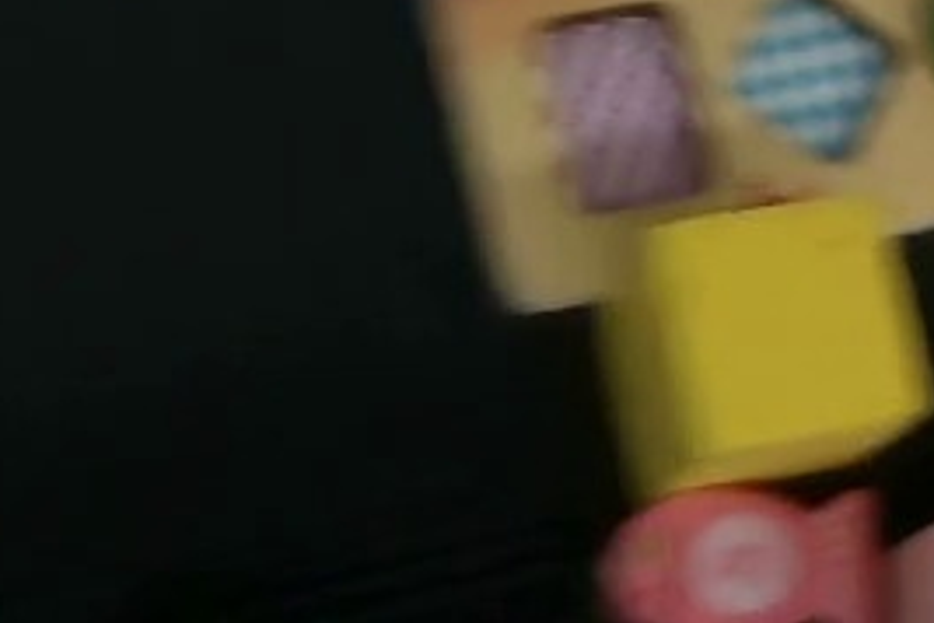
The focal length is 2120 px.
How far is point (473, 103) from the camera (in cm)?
35.6
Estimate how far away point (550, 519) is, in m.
0.340
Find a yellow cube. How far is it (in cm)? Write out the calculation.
Location: (760, 330)
Edge pixels: (611, 370), (914, 315)
Span in the image = sqrt((914 - 611)^2 + (370 - 315)^2) = 308 px
Actual span ≈ 4.9 cm
Depth = focal length * actual span / span in the image = 2120 * 4.9 / 308 = 33.7 cm
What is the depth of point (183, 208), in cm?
34.6
